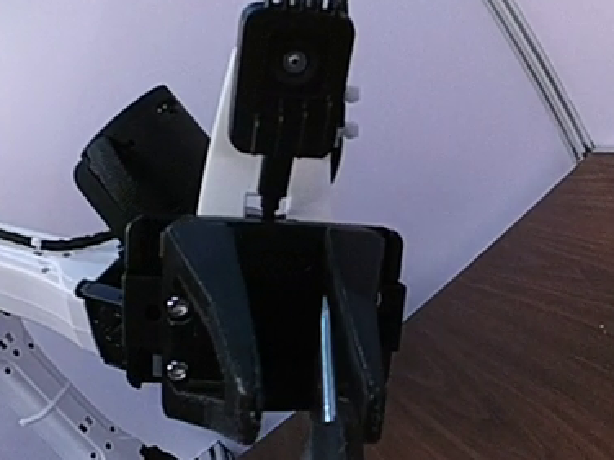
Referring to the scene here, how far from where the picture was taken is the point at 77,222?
2.129ft

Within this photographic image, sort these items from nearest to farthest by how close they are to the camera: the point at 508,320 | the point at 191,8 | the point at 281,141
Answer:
1. the point at 281,141
2. the point at 508,320
3. the point at 191,8

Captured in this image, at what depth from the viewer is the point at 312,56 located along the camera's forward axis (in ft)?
0.562

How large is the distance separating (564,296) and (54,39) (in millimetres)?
667

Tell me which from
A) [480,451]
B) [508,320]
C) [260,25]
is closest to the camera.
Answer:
[260,25]

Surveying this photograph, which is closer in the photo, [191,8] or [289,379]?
[289,379]

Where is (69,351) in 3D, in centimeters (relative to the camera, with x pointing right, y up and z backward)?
(-31.4, -15.7, -67.3)

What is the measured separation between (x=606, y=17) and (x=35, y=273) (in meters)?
0.698

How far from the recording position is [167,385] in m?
0.171

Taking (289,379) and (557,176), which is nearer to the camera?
(289,379)

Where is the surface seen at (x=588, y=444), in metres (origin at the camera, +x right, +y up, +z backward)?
(0.219, -0.165, -0.369)

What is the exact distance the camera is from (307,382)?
19.1 cm

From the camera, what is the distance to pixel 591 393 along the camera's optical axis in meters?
0.410

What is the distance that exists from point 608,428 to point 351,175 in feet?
1.528

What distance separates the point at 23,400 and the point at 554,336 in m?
0.504

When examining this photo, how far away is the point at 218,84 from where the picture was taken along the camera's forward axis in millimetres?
680

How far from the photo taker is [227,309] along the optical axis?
0.454 feet

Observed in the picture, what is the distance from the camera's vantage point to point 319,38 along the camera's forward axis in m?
0.168

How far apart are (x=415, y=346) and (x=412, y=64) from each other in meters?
0.387

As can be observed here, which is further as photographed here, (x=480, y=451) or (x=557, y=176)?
(x=557, y=176)

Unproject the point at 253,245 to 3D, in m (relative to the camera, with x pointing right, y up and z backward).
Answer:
(-0.017, -0.005, -0.182)

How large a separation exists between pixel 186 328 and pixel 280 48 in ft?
0.311

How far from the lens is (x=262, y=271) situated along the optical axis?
0.184m
